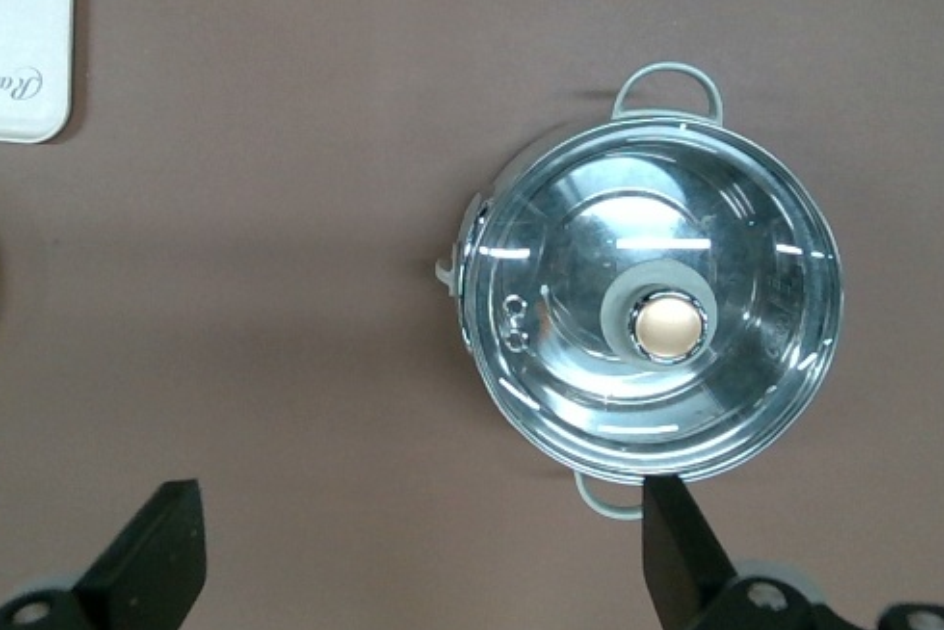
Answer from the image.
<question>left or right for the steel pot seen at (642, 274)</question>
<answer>I'm going with right.</answer>
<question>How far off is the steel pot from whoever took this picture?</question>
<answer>17.4 in, roughly.</answer>
